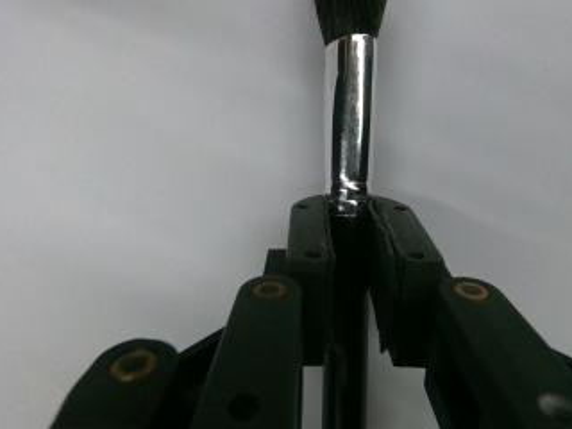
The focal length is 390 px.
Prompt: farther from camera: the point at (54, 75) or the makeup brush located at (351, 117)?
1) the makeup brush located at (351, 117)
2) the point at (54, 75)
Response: 2

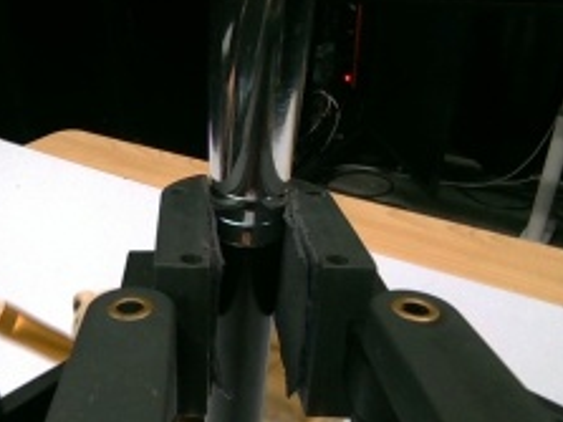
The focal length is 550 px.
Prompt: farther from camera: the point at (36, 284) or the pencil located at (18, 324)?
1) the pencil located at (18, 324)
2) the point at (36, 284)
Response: 2

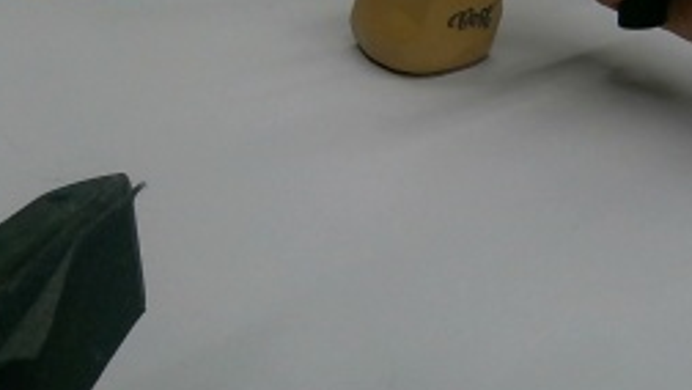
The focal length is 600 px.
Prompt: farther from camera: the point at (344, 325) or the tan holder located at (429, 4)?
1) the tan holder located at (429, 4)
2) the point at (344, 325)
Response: 1

